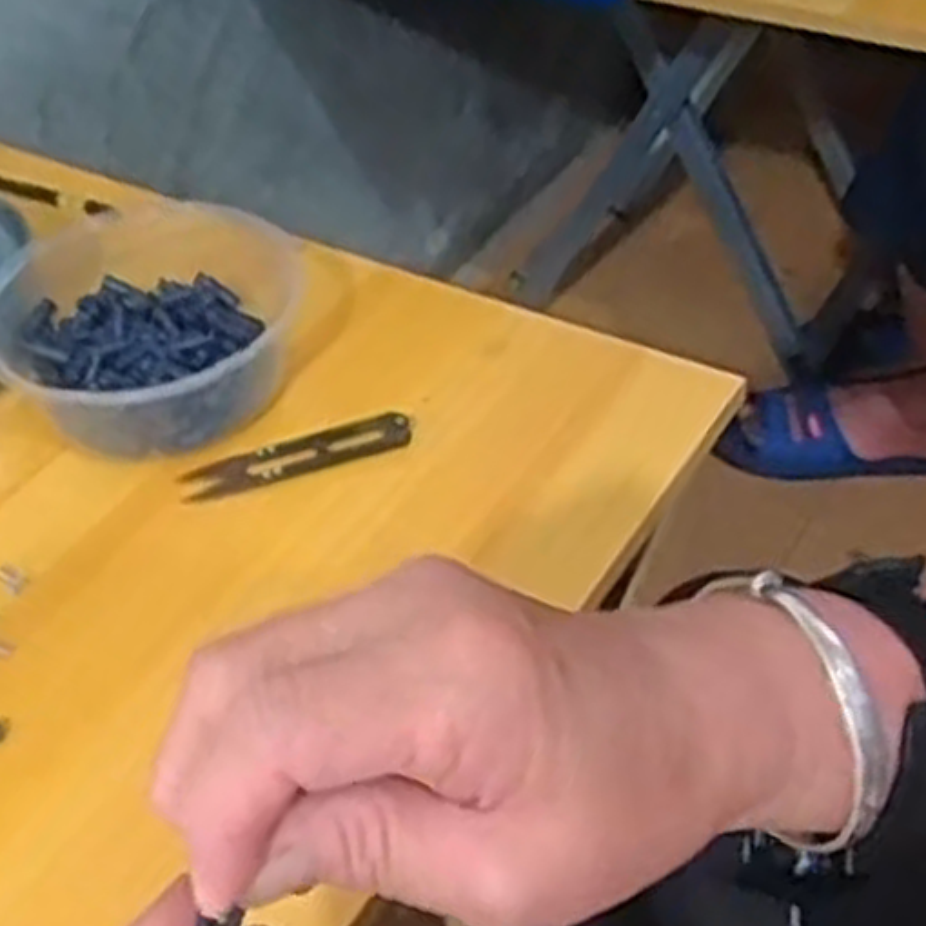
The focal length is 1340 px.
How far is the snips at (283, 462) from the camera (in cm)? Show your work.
Endpoints: (186, 490), (413, 425)
Actual span ≈ 10.1 cm
Span in pixels = √((413 - 186)² + (490 - 425)²) = 236 px
Depth = focal length · actual span / span in pixels = 1340 · 10.1 / 236 = 57.3 cm
